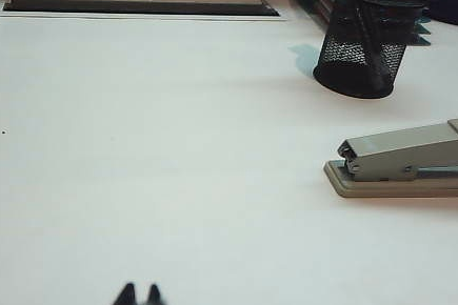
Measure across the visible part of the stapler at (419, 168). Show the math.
True span ≈ 5.2 cm
Edges: (419, 127), (420, 197)
Span in pixels = √((420 − 419)² + (197 − 127)²) = 70 px
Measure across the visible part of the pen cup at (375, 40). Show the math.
True span ≈ 7.7 cm
Edges: (327, 29), (405, 48)
Span in pixels = √((405 − 327)² + (48 − 29)²) = 80 px
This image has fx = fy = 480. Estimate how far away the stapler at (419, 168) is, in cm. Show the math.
Distance = focal length × true span ÷ span in pixels = 480 × 5.2 ÷ 70 = 35.7 cm
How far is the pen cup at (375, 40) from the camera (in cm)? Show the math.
Distance = focal length × true span ÷ span in pixels = 480 × 7.7 ÷ 80 = 46.2 cm
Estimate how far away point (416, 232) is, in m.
0.33
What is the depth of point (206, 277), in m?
0.28
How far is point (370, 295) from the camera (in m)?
0.28
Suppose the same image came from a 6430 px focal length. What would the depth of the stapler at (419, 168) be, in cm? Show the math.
Distance = focal length × true span ÷ span in pixels = 6430 × 5.2 ÷ 70 = 477.7 cm
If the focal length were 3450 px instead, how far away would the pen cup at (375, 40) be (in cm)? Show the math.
Distance = focal length × true span ÷ span in pixels = 3450 × 7.7 ÷ 80 = 332.1 cm
